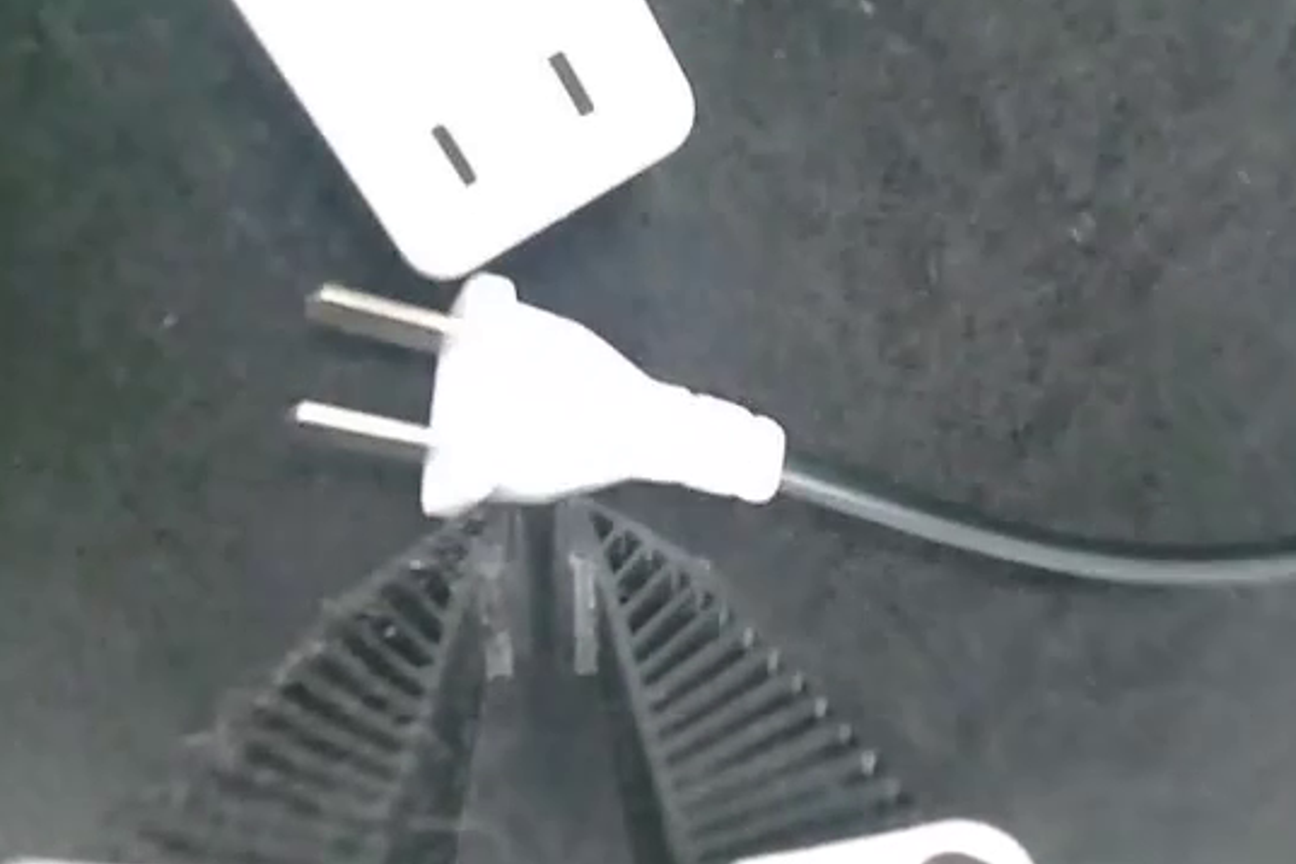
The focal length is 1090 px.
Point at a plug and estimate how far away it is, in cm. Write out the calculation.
Position in the image: (544, 416)
Edge pixels: (532, 307), (541, 500)
Size in the image = sqrt((541 - 532)^2 + (500 - 307)^2) = 193 px
True size: about 2.1 cm
Distance = focal length * true size / size in the image = 1090 * 2.1 / 193 = 11.9 cm
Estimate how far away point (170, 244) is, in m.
0.116
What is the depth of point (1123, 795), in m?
0.149
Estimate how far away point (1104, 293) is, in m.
0.127
